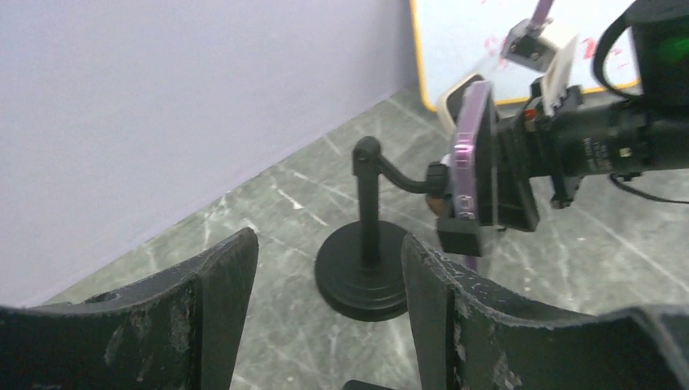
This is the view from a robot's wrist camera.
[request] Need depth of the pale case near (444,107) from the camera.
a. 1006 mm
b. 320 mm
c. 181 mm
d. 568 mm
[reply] b
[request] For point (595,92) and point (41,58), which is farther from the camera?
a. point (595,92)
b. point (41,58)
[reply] a
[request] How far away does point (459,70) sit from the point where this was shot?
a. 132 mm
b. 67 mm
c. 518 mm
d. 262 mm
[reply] c
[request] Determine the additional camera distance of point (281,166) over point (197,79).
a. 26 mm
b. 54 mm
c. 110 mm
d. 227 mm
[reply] c
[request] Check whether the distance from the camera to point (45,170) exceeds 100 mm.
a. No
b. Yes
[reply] b
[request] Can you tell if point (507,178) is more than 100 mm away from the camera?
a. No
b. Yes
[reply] b
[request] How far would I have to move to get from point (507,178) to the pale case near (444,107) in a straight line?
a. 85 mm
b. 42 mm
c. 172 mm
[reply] a
